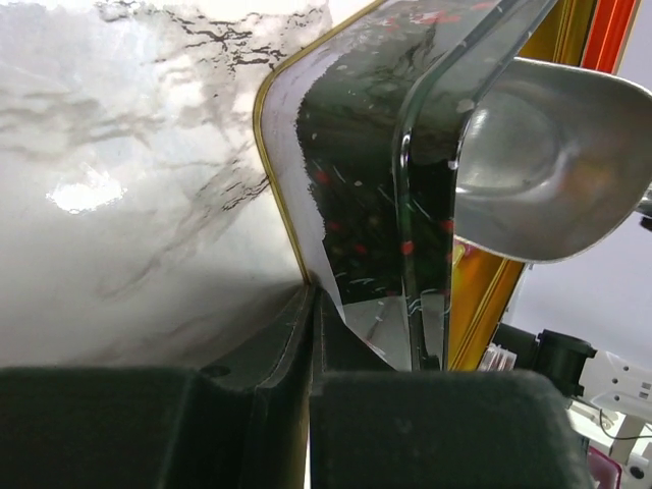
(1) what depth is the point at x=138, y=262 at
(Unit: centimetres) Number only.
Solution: 9.0
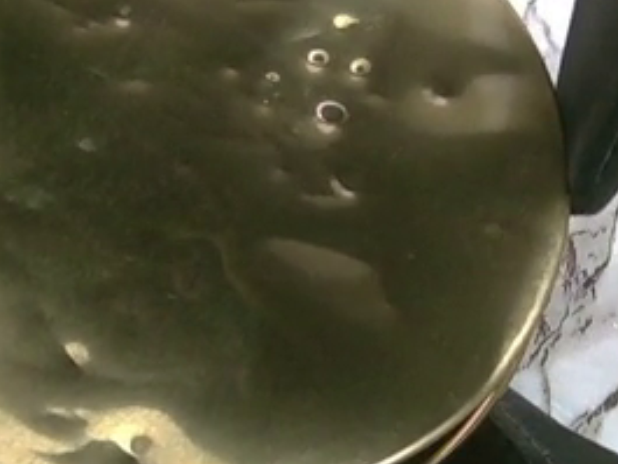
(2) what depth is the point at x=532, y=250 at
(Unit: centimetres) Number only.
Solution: 9.4
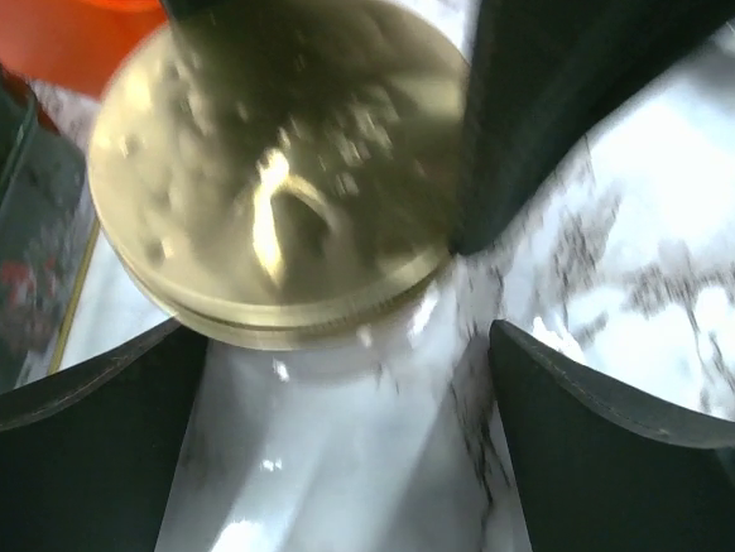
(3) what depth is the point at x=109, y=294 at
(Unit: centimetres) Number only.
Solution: 15.7
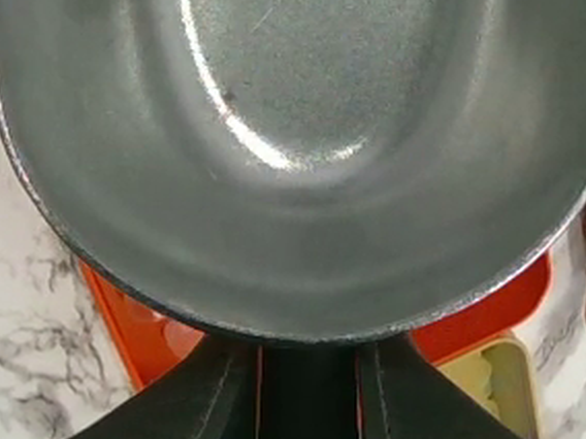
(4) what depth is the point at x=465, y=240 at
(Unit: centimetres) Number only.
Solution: 10.7
